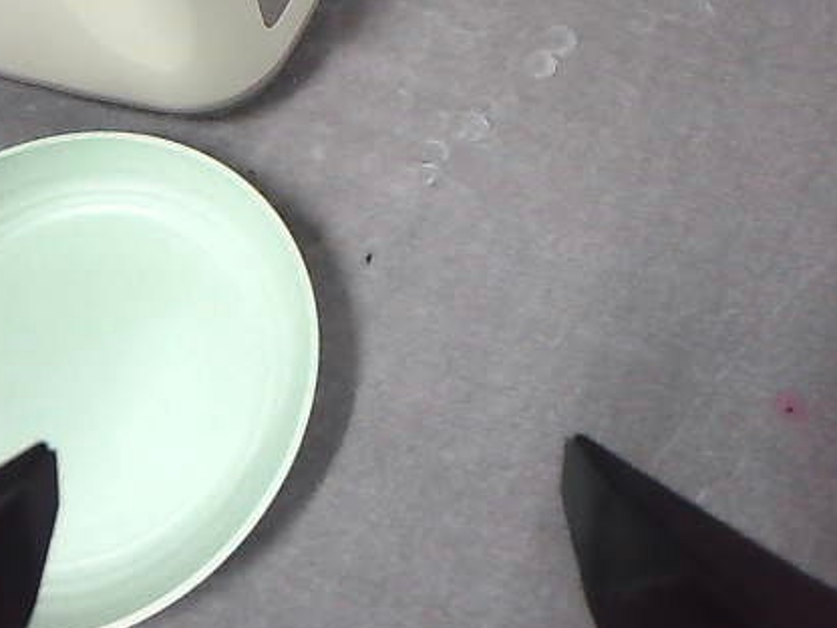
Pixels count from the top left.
How far does the plate at (x=55, y=377) lie from the point of view of this shot?
Answer:
Looks like 14.2 inches.
Give the horizontal offset in the image from the fingertips to the plate at (x=55, y=377).
Answer:
Should be 4.0 inches left.
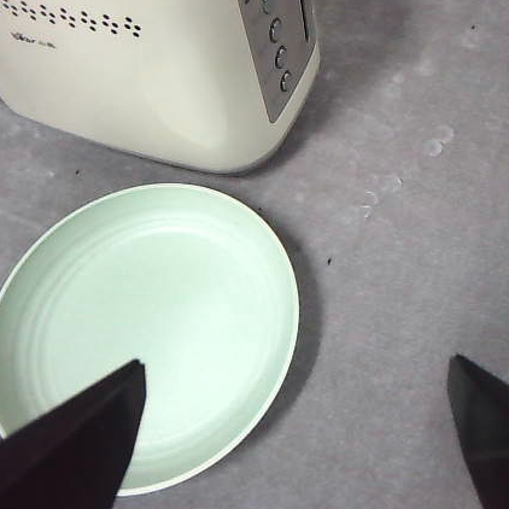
How far does the plate at (x=141, y=332) lie from the point of view of this shot?
Answer:
Looks like 14.1 inches.
Give the horizontal offset in the image from the fingertips to the plate at (x=141, y=332).
Answer:
Should be 4.0 inches left.
